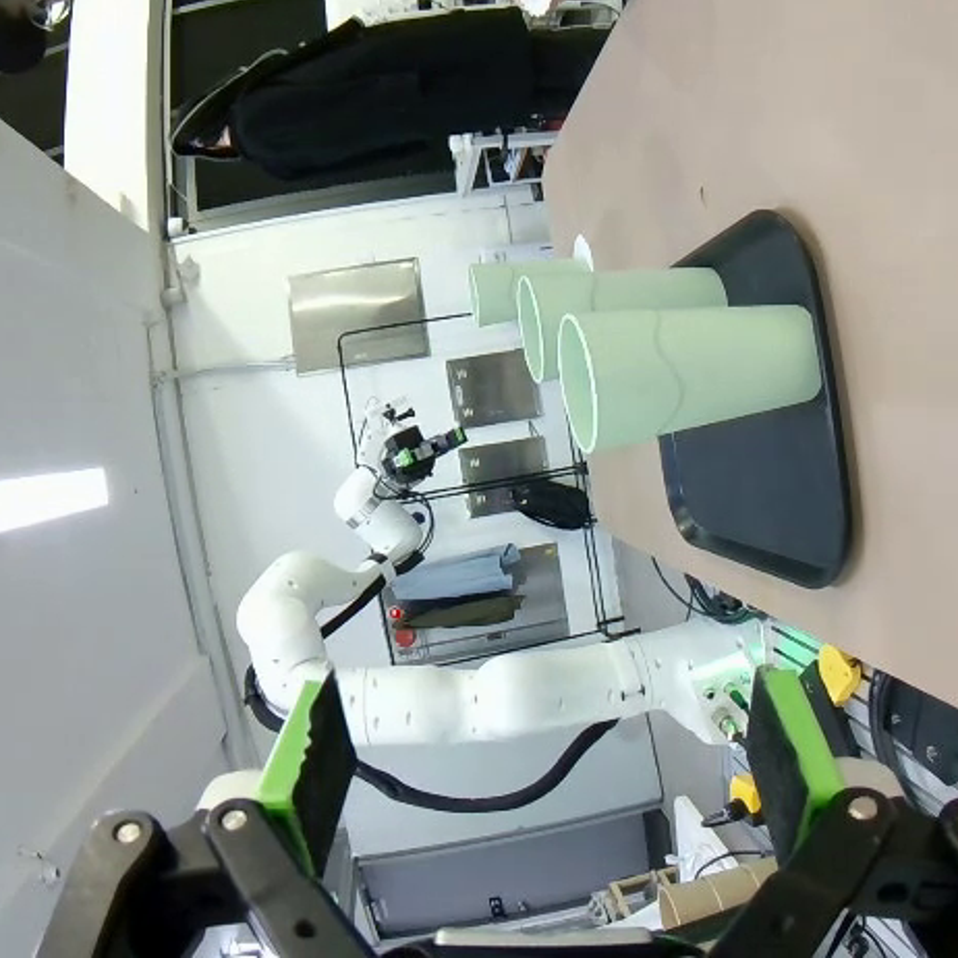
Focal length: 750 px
[request] Which way should the gripper drift, left or right, to bump into the pale mint-green cup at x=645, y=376? Format: JSON
[reply] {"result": "right"}
[request] Splitting the image down the middle, would the left piece hold less or more of the black tray at x=757, y=482 than the right piece? Format: JSON
[reply] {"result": "less"}
